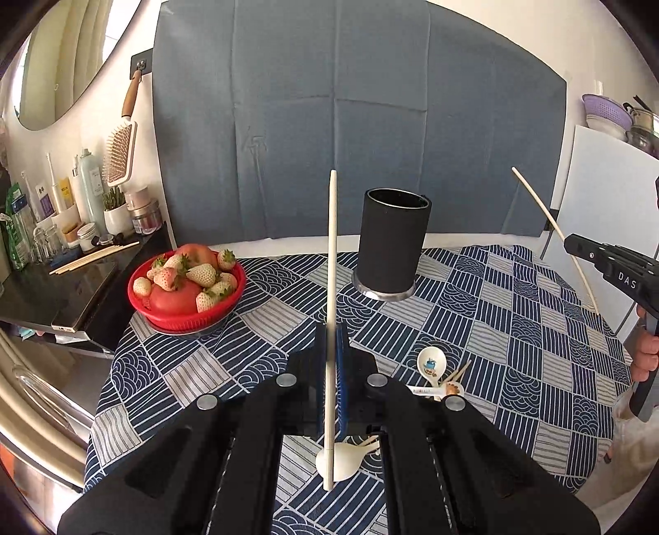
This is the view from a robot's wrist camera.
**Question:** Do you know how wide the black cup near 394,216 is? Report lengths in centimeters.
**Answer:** approx. 9.8 cm

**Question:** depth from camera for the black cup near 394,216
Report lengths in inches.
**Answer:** approx. 13.4 in

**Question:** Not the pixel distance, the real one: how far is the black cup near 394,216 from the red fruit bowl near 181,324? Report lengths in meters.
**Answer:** approx. 0.314 m

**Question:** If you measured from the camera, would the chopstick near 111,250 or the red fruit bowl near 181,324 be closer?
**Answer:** the red fruit bowl

